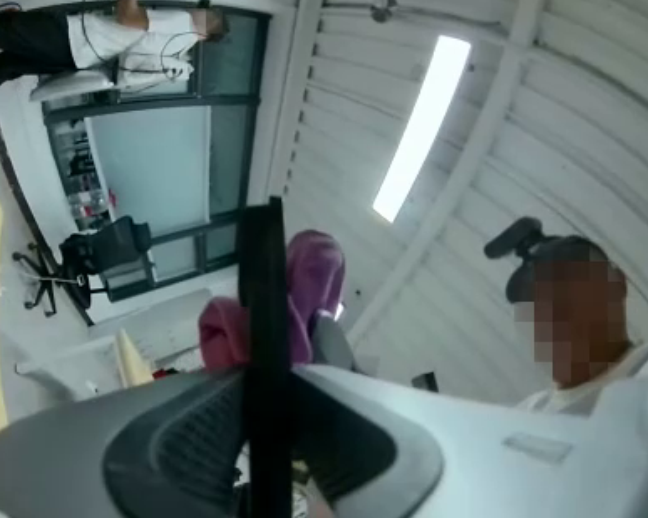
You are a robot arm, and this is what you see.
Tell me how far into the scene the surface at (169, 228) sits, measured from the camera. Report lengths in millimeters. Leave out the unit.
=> 2755
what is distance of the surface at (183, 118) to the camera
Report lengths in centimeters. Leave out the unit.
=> 202.8
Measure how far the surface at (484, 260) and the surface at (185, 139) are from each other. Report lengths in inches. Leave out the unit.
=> 112.5
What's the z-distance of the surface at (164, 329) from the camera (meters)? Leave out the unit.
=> 2.819
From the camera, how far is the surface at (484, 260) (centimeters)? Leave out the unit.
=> 166.0
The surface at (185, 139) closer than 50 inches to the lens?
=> no
